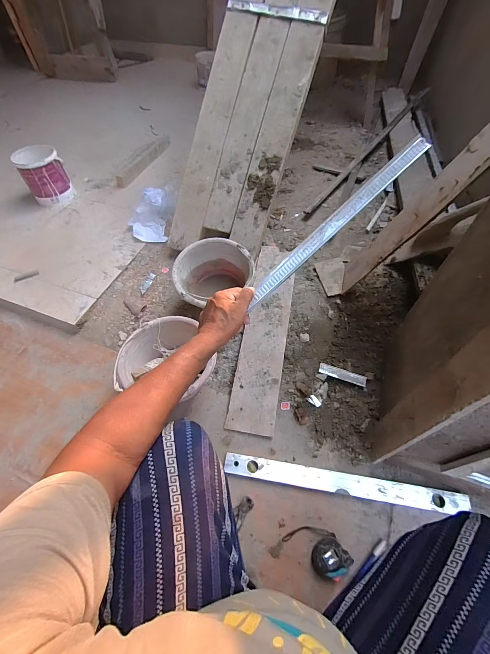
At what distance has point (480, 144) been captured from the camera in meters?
0.594

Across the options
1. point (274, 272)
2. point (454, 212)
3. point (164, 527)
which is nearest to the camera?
point (164, 527)

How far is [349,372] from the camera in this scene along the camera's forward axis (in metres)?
0.826

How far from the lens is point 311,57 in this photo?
927 millimetres

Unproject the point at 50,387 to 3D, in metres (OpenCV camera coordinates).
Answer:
(-0.601, 0.187, 0.872)

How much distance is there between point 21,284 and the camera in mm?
1054

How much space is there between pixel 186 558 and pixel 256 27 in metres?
1.444

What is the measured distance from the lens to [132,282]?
1065 millimetres

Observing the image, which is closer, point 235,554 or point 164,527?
point 164,527

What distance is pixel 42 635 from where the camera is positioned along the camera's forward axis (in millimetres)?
151

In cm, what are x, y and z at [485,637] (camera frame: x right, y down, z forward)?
(25.0, 32.2, 29.3)

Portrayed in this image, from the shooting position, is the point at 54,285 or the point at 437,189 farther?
the point at 54,285

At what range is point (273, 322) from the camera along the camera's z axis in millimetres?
897

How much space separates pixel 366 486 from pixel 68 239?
4.503 feet

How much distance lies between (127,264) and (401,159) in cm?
95.5

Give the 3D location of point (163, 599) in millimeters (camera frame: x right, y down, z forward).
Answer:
(-94, 315, 327)

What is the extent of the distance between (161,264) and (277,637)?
1.061 m

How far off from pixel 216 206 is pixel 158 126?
1134 millimetres

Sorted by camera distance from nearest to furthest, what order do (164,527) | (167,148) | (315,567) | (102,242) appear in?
(164,527)
(315,567)
(102,242)
(167,148)

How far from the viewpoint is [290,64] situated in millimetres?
946

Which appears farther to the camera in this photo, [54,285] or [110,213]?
[110,213]

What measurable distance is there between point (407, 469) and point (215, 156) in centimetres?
114.1

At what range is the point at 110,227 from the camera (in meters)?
1.213
